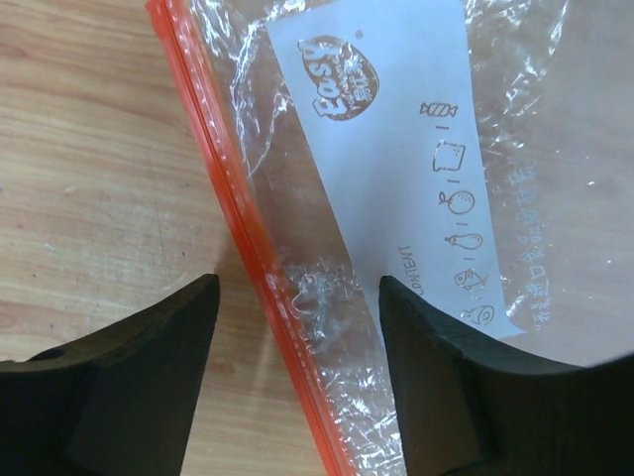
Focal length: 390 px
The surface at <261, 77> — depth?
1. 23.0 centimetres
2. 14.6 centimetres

2.

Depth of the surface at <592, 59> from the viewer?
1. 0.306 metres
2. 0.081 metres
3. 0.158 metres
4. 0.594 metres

3.

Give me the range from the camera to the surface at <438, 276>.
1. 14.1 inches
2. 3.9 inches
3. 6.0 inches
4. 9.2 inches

3.

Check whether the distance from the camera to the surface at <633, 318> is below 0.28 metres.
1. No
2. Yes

2.

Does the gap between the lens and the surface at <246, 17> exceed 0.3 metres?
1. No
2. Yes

1.

